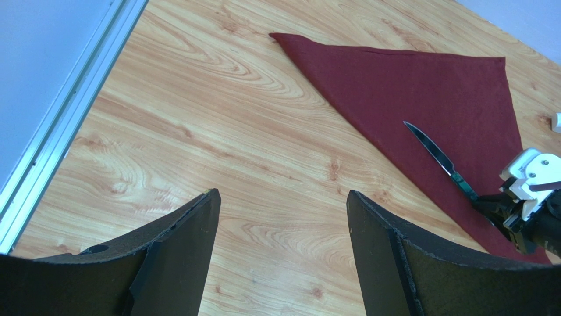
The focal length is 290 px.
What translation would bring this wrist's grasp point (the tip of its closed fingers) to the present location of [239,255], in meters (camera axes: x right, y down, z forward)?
(-0.057, 0.101, 0.212)

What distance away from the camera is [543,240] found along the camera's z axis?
1.126 feet

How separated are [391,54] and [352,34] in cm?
7.7

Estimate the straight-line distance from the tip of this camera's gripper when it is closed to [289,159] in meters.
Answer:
0.254

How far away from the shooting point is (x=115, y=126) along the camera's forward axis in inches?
13.53

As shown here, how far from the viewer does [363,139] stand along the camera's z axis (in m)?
0.443

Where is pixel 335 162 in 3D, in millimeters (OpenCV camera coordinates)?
(76, 3, 422)

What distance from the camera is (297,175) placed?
401 millimetres

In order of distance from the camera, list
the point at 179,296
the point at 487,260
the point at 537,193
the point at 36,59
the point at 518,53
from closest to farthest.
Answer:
the point at 487,260, the point at 179,296, the point at 537,193, the point at 36,59, the point at 518,53

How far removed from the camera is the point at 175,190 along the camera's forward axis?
1.152ft

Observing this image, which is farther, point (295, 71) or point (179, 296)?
point (295, 71)

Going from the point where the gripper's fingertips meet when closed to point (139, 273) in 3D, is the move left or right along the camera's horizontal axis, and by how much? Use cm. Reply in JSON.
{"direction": "left", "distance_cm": 3.4}

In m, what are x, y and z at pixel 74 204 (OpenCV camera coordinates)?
(-0.237, 0.049, 0.318)

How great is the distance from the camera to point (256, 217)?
0.375 metres

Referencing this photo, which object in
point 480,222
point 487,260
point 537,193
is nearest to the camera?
point 487,260

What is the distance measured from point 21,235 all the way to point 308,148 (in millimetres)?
349

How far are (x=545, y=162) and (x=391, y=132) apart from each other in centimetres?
19.2

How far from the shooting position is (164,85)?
1.208 ft

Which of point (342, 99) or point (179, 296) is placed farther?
point (342, 99)

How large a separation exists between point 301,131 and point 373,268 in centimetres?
32.1

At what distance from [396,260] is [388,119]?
0.410 meters

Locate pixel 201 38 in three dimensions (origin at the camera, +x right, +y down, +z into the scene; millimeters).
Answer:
(-115, -170, 393)

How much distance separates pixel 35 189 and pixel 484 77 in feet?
2.378

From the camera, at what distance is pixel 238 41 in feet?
1.341

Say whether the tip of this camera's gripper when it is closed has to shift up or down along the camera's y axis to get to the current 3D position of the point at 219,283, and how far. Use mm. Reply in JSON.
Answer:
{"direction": "down", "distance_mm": 132}

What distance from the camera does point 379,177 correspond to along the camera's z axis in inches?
17.32

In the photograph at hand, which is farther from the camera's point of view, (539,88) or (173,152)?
(539,88)
